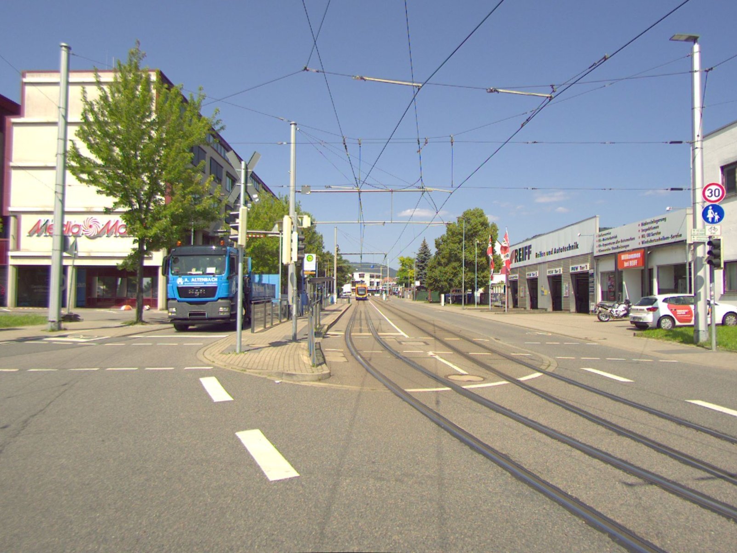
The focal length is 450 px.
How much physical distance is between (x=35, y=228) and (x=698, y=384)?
42865mm

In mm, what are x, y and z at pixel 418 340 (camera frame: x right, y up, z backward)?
(1526, -1892, -14025)

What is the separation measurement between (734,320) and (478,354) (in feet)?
43.4

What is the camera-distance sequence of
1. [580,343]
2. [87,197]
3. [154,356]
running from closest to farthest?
[154,356] < [580,343] < [87,197]

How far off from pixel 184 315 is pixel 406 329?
8199 mm

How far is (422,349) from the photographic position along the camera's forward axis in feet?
38.6

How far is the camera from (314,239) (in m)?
53.8

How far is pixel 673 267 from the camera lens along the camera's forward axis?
107 feet

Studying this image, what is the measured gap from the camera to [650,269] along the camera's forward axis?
87.1ft

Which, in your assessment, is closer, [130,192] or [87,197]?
[130,192]

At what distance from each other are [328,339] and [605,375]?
7337 mm

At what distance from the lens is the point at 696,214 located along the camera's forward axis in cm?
1400

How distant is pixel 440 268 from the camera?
200 feet

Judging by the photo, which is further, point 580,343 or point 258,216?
point 258,216

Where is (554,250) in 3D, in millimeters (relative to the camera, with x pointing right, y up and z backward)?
(15644, 2072, -38911)

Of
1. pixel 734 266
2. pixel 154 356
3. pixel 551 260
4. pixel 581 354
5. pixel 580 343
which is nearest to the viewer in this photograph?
pixel 154 356

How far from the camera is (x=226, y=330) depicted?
15.5 m

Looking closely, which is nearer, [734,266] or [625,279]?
[734,266]

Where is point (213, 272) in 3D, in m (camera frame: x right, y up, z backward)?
(-5.48, 0.13, -15.79)

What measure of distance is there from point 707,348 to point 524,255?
33553 mm

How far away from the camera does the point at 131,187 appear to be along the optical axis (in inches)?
695

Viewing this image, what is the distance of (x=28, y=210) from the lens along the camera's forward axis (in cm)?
3557

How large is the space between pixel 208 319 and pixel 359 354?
7495 mm
